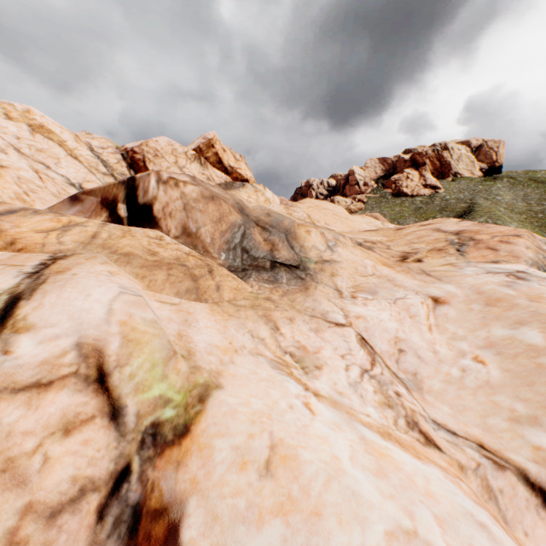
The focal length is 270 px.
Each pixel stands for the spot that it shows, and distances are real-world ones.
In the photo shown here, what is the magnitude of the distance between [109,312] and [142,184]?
6.04m

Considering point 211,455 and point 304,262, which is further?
point 304,262

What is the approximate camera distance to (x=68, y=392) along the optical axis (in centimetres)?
378

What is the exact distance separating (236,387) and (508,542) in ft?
13.3

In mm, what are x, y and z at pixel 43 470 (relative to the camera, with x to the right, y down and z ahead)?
(-2809, 2422, 3348)

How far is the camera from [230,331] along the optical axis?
275 inches

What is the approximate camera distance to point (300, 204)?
27.6 metres

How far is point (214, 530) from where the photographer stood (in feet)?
10.9

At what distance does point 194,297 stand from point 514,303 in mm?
9772

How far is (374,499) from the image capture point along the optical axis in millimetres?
3295

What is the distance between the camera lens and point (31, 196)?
11.2 metres

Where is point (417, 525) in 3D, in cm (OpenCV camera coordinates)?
(165, 287, 311)

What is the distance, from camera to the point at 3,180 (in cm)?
1051

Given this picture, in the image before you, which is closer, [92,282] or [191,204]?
[92,282]

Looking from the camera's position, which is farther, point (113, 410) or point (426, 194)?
point (426, 194)

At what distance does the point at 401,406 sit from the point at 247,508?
12.2ft

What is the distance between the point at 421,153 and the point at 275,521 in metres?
94.7

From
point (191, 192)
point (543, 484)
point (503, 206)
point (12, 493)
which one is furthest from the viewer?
point (503, 206)

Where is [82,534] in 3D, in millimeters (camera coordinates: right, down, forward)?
(-2320, 3182, 3322)

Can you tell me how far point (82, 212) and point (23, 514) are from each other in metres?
8.95

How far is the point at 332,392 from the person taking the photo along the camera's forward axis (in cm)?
569

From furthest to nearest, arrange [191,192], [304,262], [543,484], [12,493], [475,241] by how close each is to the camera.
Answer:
[475,241] → [304,262] → [191,192] → [543,484] → [12,493]

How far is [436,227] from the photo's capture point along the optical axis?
52.7 feet
